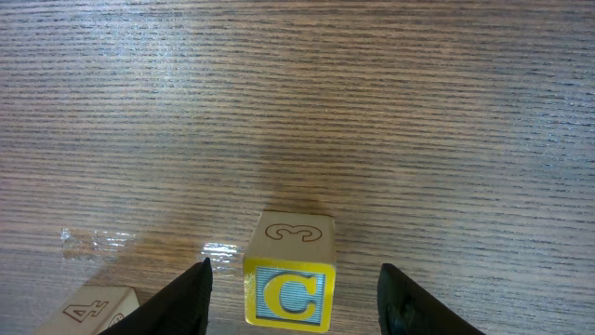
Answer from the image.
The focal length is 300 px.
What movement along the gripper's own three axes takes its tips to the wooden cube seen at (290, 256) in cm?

left 0.1 cm / up 0.6 cm / forward 0.3 cm

